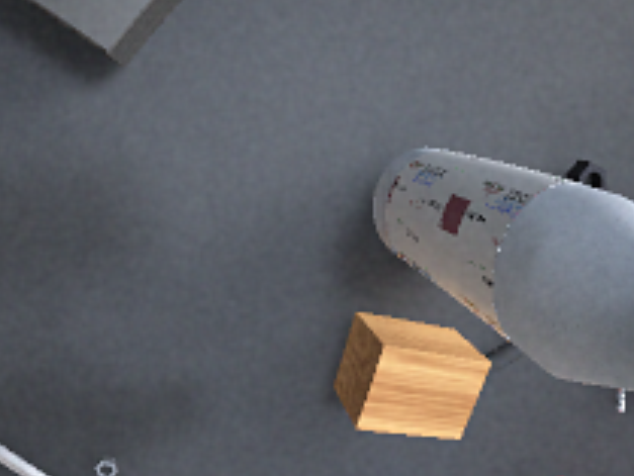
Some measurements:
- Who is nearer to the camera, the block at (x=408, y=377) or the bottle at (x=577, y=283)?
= bottle
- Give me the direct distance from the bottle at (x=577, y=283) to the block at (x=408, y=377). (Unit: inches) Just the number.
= 4.4
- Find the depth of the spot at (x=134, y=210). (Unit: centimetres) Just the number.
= 20.8
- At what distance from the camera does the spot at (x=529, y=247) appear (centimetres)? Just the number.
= 13.0
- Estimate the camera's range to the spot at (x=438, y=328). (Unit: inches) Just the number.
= 9.9
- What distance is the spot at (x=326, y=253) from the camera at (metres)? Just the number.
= 0.233
